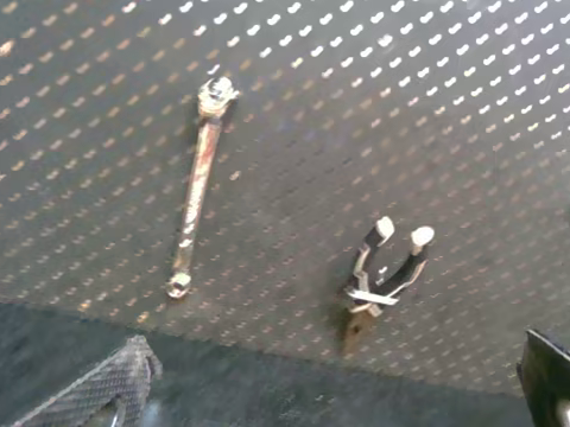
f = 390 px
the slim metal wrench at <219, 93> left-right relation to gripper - Left
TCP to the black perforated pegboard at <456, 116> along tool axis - 266 millimeters
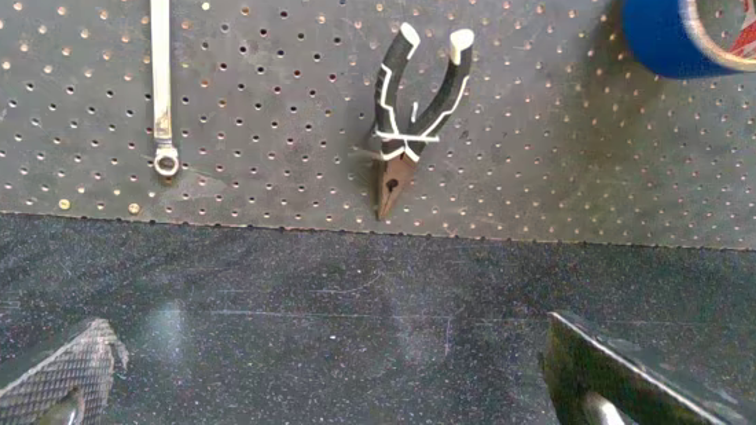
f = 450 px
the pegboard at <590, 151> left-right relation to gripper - Right
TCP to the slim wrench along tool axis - 227 millimeters
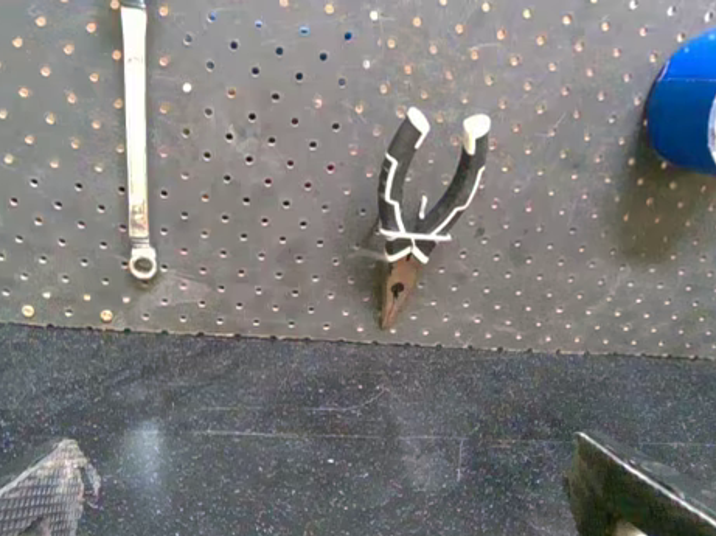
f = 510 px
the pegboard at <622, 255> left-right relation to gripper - Right
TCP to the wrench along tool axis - 222 millimeters
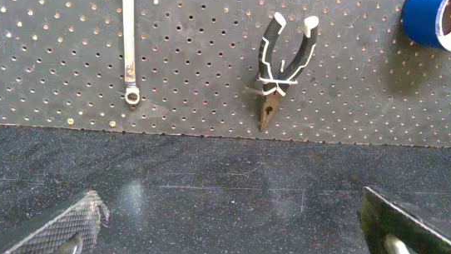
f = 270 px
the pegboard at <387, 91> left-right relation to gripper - Right
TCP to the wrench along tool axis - 225 millimeters
